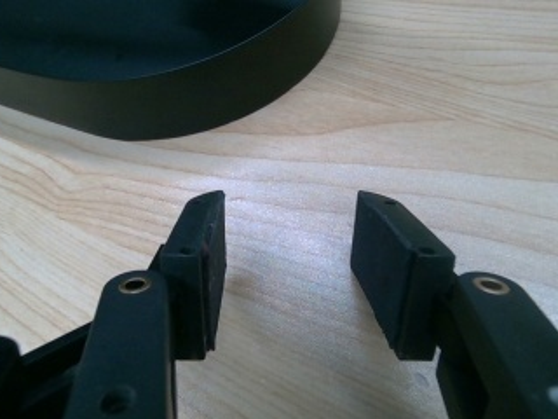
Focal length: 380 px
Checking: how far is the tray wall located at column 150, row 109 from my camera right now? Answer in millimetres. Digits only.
131

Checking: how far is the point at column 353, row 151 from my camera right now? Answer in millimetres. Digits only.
132

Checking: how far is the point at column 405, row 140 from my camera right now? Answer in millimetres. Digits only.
132

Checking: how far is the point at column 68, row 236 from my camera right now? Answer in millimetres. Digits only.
127

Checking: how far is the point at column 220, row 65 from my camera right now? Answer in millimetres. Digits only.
122

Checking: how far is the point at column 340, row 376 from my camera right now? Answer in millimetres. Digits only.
96

